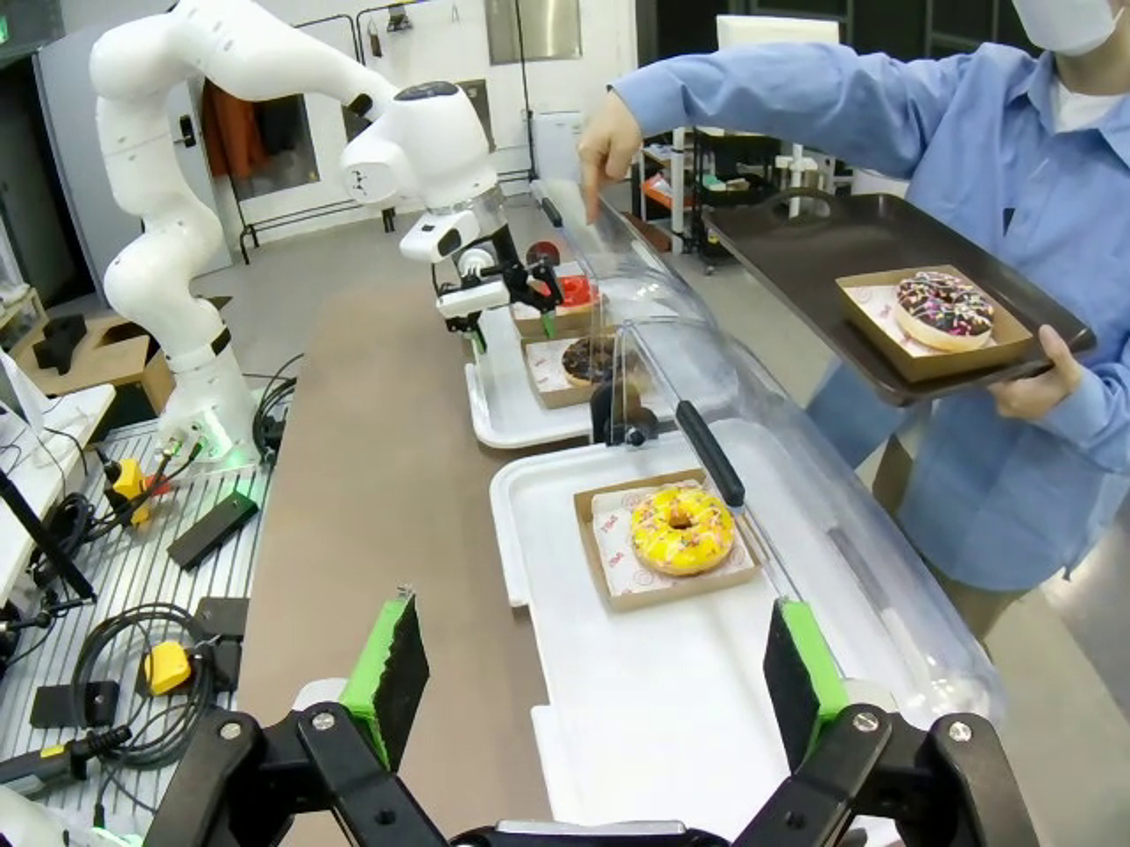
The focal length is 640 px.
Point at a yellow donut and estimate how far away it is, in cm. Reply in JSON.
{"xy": [680, 528], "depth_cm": 56.4}
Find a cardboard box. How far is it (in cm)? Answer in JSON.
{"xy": [641, 590], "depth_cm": 53.8}
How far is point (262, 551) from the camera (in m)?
0.607
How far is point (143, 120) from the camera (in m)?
0.638
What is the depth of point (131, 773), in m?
0.530
